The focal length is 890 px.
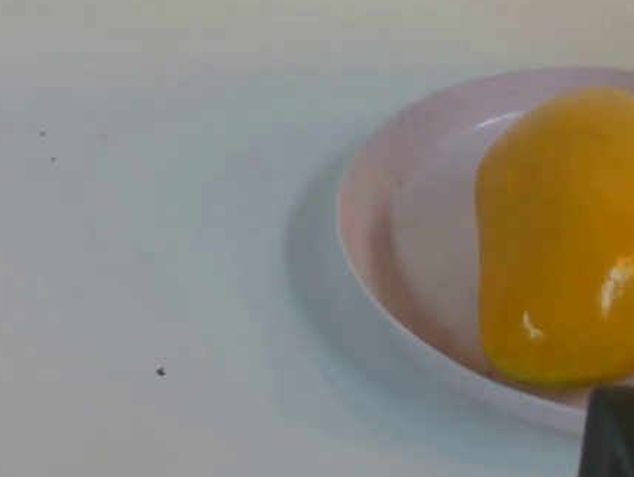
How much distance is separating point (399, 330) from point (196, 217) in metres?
0.111

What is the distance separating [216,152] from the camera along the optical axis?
0.382 meters

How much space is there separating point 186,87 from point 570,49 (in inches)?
7.27

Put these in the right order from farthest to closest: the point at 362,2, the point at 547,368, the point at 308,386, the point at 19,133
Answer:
the point at 362,2 > the point at 19,133 > the point at 308,386 > the point at 547,368

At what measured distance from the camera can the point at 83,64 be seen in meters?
0.445

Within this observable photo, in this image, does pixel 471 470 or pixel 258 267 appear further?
pixel 258 267

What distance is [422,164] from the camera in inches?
14.27

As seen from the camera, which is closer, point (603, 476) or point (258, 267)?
point (603, 476)

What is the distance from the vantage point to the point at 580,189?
257 millimetres

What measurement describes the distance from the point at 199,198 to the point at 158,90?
8.9 centimetres

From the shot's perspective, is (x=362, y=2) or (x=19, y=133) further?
(x=362, y=2)

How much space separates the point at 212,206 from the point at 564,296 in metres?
0.158

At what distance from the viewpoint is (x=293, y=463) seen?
25.8cm

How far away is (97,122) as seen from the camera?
1.323ft

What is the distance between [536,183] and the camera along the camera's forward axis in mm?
267

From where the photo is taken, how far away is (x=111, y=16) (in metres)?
0.482

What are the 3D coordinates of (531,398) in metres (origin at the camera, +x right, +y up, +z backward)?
(0.059, -0.044, -0.244)

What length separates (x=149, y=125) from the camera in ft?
1.310

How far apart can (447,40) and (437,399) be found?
0.757 ft

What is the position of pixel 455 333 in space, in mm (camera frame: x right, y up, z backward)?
(45, -31, -292)

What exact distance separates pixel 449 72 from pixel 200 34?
0.429 feet

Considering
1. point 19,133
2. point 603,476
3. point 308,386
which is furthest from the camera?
point 19,133

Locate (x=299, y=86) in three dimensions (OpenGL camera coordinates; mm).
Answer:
(-8, 71, -421)
